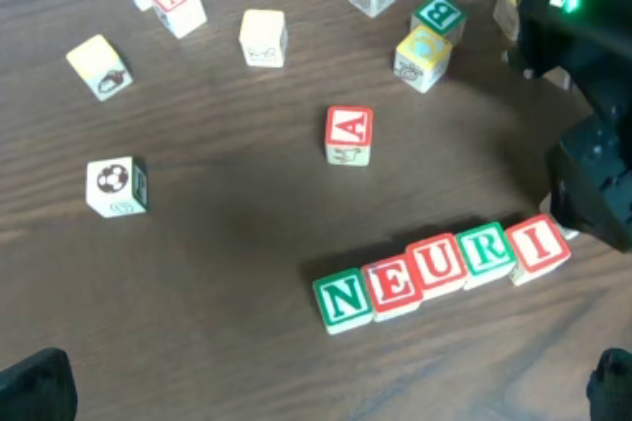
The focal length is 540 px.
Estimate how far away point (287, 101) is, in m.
0.404
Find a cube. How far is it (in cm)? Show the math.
Location: (116, 180)
Opposite edges: (112, 158), (119, 215)
Apparent size = √((119 - 112)² + (215 - 158)²) = 57 px
Physical size ≈ 3.9 cm
Distance from the camera = focal length × physical size / apparent size = 540 × 3.9 / 57 = 36.9 cm
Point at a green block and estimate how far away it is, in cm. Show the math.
Location: (346, 306)
Opposite edges: (336, 275), (352, 327)
Apparent size = √((352 - 336)² + (327 - 275)²) = 54 px
Physical size ≈ 3.1 cm
Distance from the camera = focal length × physical size / apparent size = 540 × 3.1 / 54 = 31.0 cm
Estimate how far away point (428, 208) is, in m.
0.366
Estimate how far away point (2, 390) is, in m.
0.079
